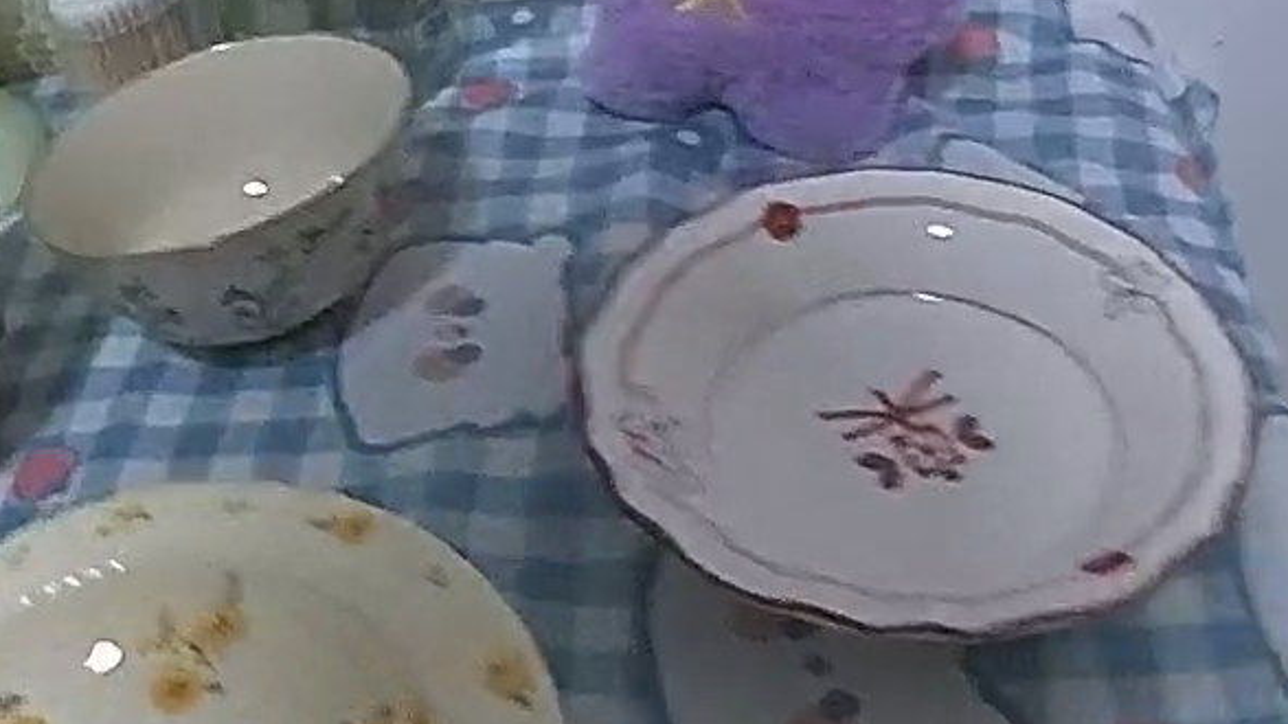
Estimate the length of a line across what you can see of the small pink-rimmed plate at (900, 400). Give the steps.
Real span ≈ 17.7 cm
Edge pixels: (583, 345), (1247, 460)
Span in the image = sqrt((1247 - 583)^2 + (460 - 345)^2) = 674 px
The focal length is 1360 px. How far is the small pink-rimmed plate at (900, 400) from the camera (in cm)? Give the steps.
Depth = focal length * real span / span in the image = 1360 * 17.7 / 674 = 35.7 cm
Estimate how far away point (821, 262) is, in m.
0.40
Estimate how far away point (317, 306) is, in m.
0.40
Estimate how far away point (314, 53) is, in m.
0.42
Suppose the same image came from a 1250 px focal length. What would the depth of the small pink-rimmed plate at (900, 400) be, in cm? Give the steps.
Depth = focal length * real span / span in the image = 1250 * 17.7 / 674 = 32.8 cm
